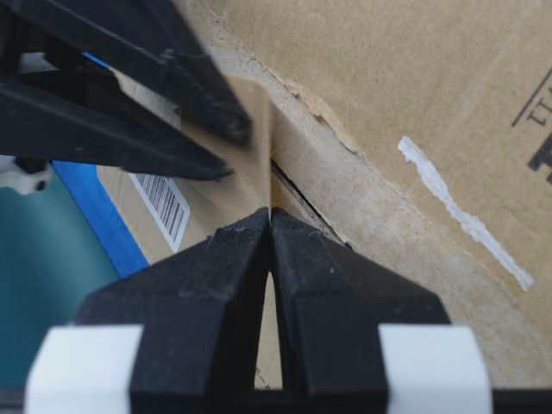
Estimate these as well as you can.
The depth of the spot at pixel column 188, row 229 is 228 mm.
From the lens, the spot at pixel column 251, row 103 is about 180 mm away.
Between the spot at pixel column 512, row 279 and the spot at pixel column 90, row 372, the greater distance from the camera belongs to the spot at pixel column 512, row 279.
The range from the camera to the spot at pixel column 365, row 360 is 64 mm.
Measured from the camera, the closer of the spot at pixel column 197, row 348 and the spot at pixel column 501, row 96 is the spot at pixel column 197, row 348.
